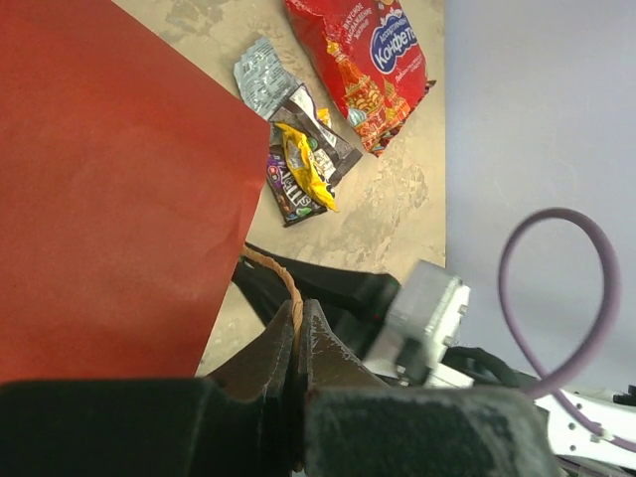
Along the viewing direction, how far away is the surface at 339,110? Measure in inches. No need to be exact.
The distance from the camera to the surface at 339,110 is 21 inches.

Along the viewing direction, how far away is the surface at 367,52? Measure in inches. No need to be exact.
The distance from the camera to the surface at 367,52 is 20 inches.

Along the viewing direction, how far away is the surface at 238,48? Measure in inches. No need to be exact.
The distance from the camera to the surface at 238,48 is 17 inches.

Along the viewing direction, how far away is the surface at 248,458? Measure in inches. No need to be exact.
The distance from the camera to the surface at 248,458 is 2 inches.

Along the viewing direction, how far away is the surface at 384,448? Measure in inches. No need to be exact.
The distance from the camera to the surface at 384,448 is 1 inch.

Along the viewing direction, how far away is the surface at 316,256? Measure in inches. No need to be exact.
The distance from the camera to the surface at 316,256 is 22 inches.

